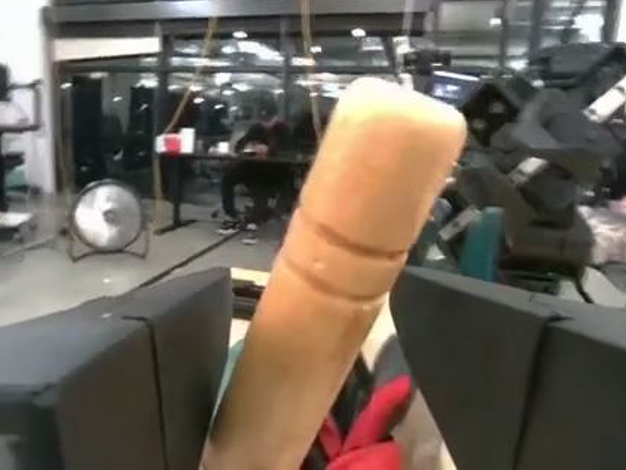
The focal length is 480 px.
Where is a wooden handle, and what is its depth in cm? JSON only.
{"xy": [332, 311], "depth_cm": 8.8}
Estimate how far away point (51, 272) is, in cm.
326.0
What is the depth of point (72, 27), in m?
5.05
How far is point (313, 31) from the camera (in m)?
4.54
